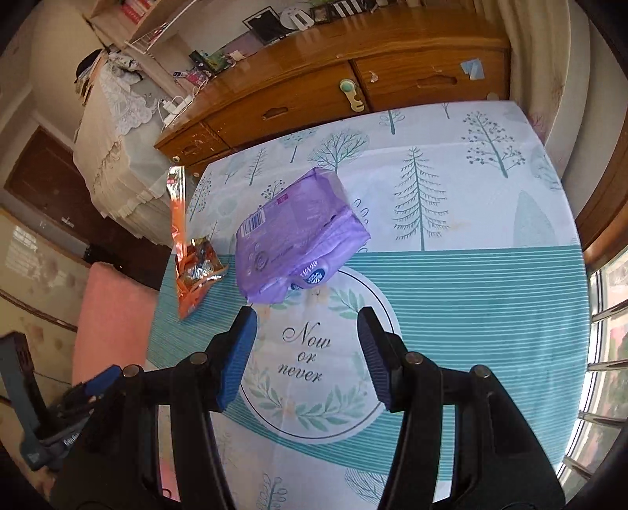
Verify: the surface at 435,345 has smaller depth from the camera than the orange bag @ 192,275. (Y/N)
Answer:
Y
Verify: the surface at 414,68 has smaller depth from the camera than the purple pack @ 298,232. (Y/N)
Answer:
N
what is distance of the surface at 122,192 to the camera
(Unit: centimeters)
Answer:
Maybe 110.1 cm.
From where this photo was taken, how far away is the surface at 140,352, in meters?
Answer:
Depth: 0.596 m.
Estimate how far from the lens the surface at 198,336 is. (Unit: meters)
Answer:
Its depth is about 0.330 m.
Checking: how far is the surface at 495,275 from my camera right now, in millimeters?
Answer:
183 mm.
